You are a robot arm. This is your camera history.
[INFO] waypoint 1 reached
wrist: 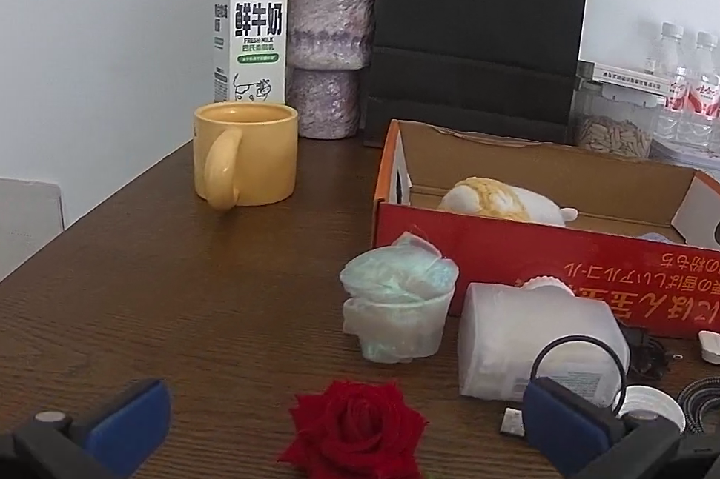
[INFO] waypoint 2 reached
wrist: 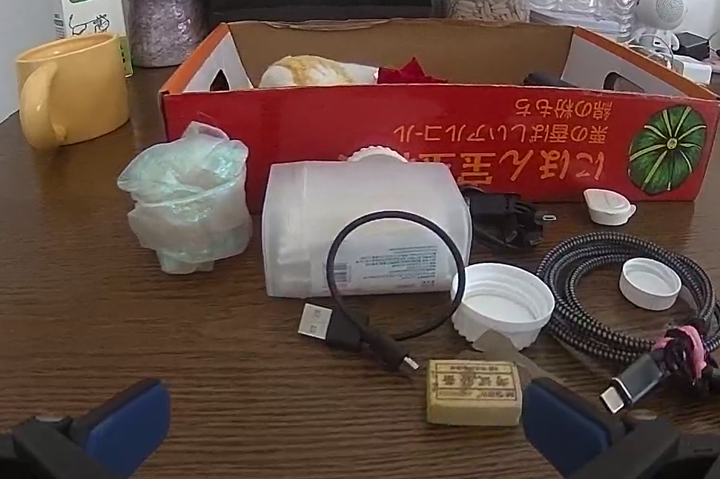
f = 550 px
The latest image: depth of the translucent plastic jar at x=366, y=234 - 21.3 cm
